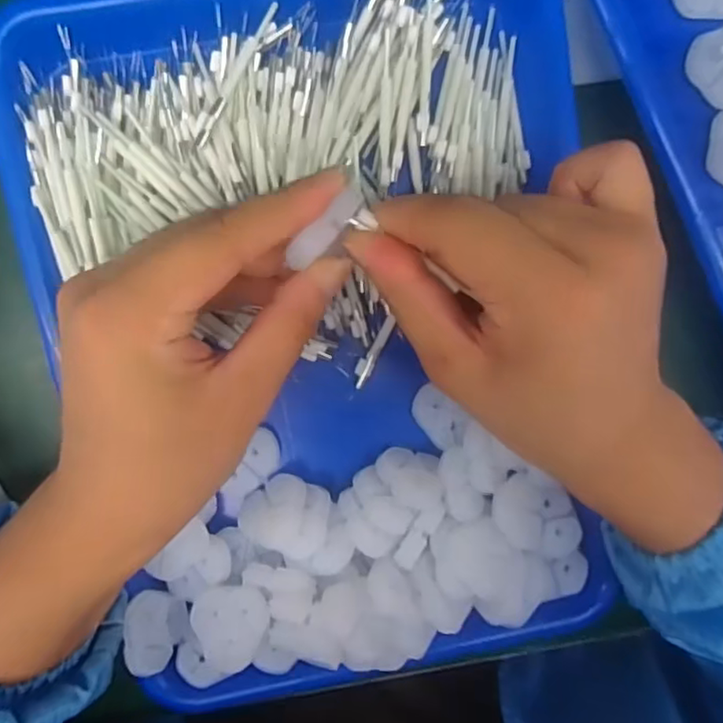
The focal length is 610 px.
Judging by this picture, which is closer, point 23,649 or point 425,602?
point 23,649

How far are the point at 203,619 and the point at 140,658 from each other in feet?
0.10

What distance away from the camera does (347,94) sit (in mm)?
272

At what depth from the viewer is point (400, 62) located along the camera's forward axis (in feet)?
0.89

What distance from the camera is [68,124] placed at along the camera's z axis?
0.838ft

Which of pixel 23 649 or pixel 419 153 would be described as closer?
pixel 23 649

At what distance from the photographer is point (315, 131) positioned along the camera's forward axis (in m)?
0.27

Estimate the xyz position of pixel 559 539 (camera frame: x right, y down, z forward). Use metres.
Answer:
(0.101, 0.090, 0.316)

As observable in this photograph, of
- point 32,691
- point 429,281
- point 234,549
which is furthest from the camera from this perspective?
point 234,549

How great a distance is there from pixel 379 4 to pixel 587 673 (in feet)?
1.15

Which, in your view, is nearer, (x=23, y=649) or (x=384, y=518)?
(x=23, y=649)

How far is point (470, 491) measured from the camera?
0.975 ft

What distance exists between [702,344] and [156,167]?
0.28 metres

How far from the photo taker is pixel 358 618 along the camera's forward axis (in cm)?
27.7

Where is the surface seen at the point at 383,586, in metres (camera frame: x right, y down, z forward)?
(0.010, 0.106, 0.290)

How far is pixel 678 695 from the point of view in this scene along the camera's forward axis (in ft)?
1.06

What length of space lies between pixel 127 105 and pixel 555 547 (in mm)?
293

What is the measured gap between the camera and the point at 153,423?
0.20 metres

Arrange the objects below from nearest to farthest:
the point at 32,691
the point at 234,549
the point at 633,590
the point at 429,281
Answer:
the point at 429,281 → the point at 32,691 → the point at 633,590 → the point at 234,549

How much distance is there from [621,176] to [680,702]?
26.7 cm

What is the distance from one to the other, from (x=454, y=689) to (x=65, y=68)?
0.35 meters

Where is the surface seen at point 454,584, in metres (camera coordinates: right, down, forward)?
(0.044, 0.106, 0.294)

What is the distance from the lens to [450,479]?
297 mm
